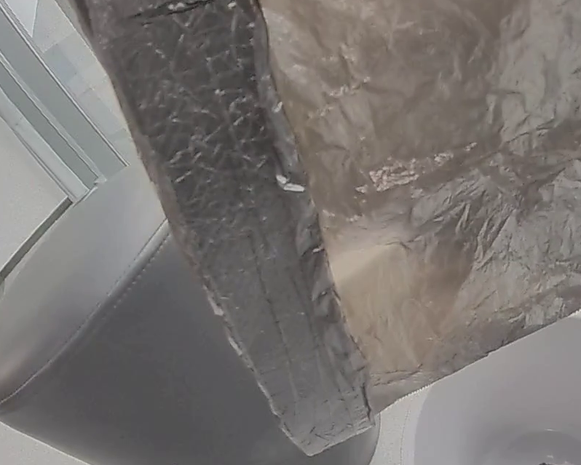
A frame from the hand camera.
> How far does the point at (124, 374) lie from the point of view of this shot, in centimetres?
25.0cm
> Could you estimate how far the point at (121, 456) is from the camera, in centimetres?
28.1cm
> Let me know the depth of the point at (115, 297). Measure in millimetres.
241mm
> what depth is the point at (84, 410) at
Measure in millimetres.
245mm
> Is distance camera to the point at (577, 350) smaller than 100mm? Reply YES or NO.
NO
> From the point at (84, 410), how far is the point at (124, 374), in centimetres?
4.5cm
